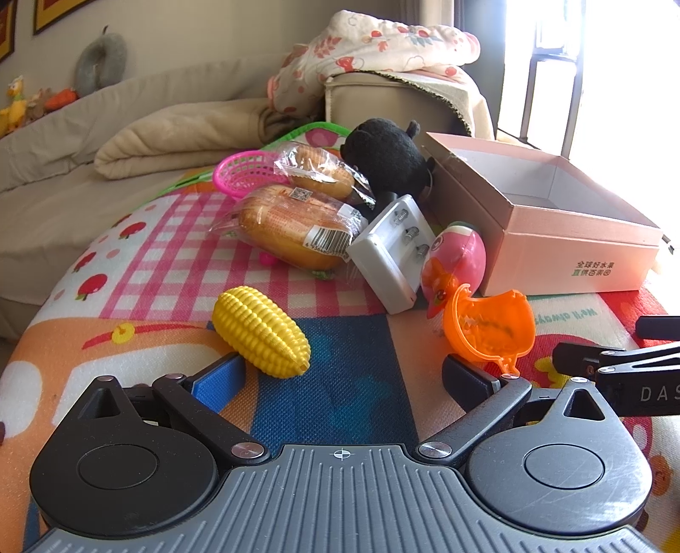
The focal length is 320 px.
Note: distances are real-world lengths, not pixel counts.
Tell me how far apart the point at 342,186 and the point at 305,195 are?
0.031 meters

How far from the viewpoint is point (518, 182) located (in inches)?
13.58

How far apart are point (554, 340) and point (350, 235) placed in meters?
0.152

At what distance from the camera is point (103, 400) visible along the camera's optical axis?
73 mm

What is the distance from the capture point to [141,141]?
0.562 meters

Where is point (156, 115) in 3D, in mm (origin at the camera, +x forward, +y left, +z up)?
(605, 452, 405)

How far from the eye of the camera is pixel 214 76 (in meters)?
0.828

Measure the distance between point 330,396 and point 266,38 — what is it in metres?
1.286

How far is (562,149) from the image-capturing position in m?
2.099

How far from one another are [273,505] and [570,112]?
3017 mm

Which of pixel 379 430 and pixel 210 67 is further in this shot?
pixel 210 67

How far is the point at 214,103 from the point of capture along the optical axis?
0.669 m

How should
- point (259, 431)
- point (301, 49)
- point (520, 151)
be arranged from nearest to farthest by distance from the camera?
1. point (259, 431)
2. point (520, 151)
3. point (301, 49)

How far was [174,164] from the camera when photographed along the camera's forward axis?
60.2 cm

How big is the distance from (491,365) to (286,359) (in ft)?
0.322

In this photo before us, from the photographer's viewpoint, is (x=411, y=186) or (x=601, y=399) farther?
(x=411, y=186)

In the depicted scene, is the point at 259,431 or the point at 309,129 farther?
the point at 309,129

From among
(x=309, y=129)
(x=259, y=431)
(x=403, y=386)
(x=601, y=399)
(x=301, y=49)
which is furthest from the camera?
(x=301, y=49)

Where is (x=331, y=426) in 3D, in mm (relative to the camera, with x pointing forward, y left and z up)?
(132, 4, -65)

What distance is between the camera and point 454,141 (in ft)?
1.038

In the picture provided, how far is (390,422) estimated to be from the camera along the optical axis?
0.438 feet

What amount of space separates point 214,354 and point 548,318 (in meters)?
0.213

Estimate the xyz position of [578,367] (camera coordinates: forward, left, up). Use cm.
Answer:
(12.8, -12.4, -4.5)
